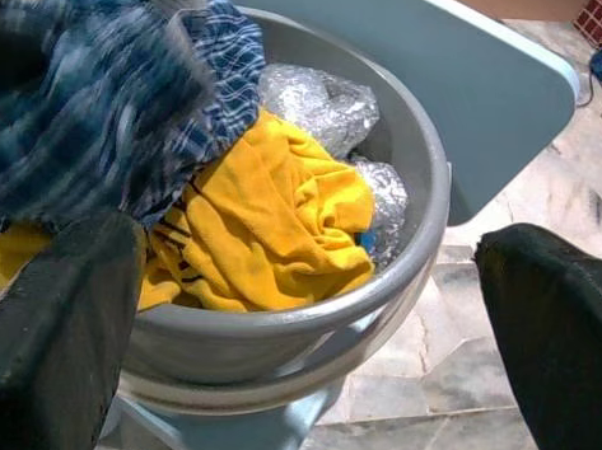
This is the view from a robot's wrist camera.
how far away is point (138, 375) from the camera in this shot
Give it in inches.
Approximately 13.7in.

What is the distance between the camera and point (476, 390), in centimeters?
It's roughly 94.9cm from the lens.

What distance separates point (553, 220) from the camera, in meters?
I'd estimate 1.242m.

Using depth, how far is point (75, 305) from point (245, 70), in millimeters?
Approximately 343mm.

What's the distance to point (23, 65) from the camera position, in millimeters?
It's about 205mm away.

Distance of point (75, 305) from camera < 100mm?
yes

